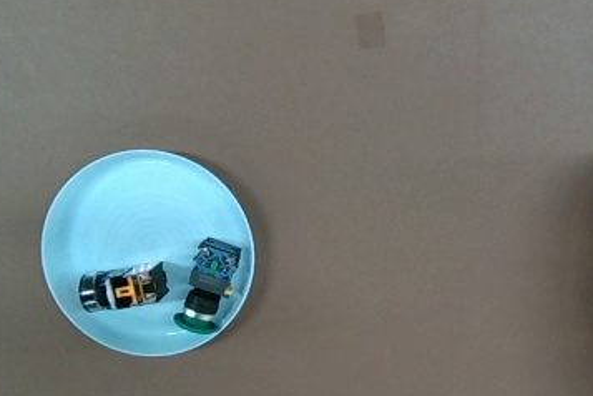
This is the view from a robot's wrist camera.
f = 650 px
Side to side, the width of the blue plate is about 18.6 cm.
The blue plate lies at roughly 56.6 cm from the camera.
